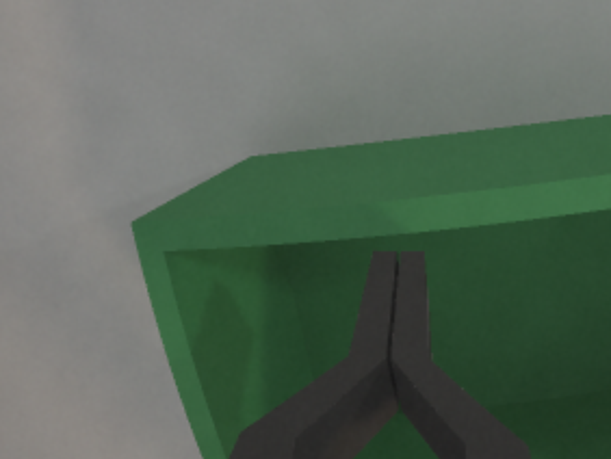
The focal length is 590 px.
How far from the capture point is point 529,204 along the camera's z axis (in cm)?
11.5

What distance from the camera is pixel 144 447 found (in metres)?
0.283

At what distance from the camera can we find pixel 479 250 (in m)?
0.205

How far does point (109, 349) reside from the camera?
26.8 centimetres

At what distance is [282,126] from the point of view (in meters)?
0.213

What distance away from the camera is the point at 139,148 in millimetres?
232

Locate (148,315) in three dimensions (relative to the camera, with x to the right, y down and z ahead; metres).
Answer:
(-0.069, 0.038, 0.255)

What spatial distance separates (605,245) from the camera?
0.193 meters

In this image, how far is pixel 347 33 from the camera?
0.197 metres
